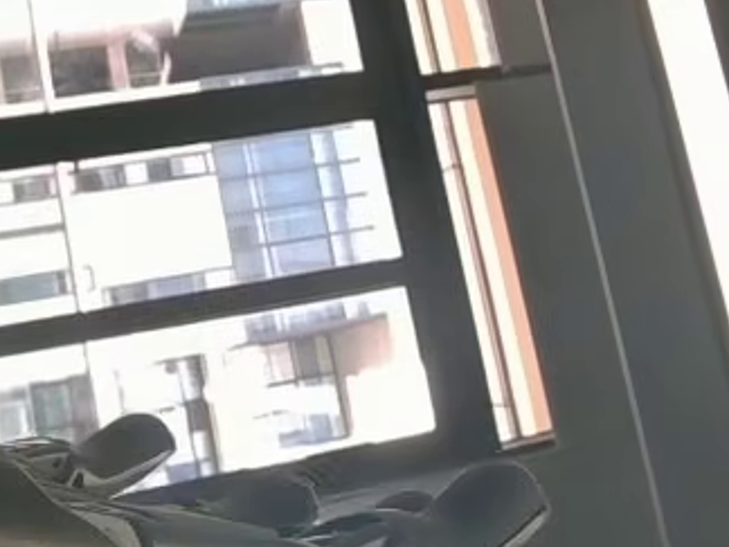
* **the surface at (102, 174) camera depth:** 2.8m.
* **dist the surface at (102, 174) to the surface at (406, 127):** 0.9m.
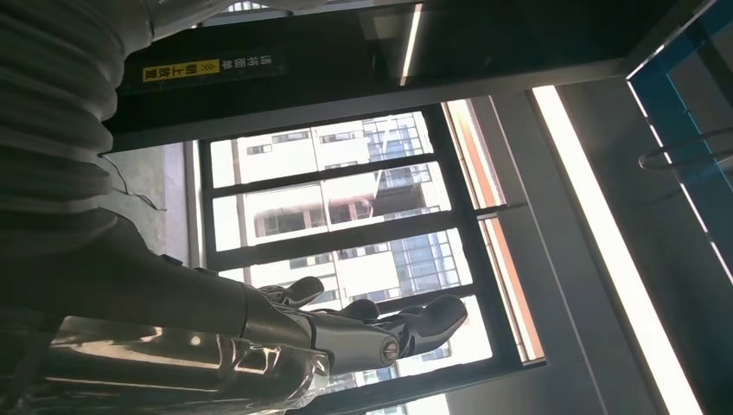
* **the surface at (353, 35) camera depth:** 0.4m.
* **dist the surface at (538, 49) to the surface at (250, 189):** 2.7m.
